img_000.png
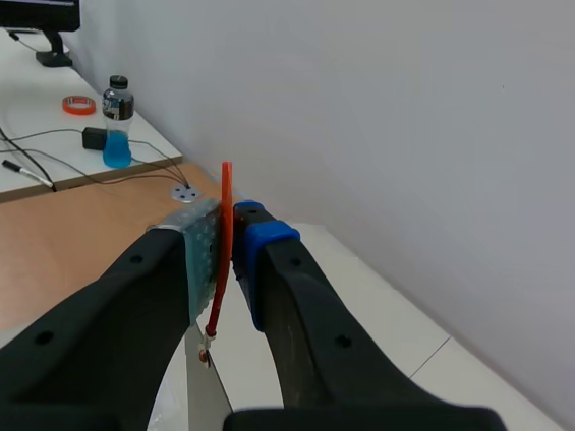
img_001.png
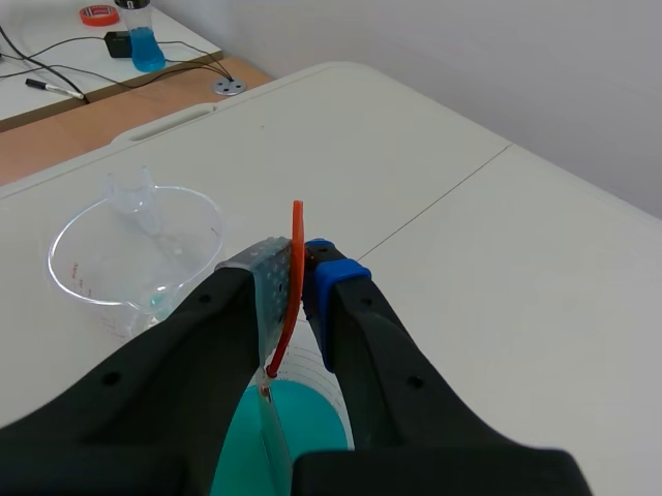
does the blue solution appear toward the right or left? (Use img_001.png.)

Left

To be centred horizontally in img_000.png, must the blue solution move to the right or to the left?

Right

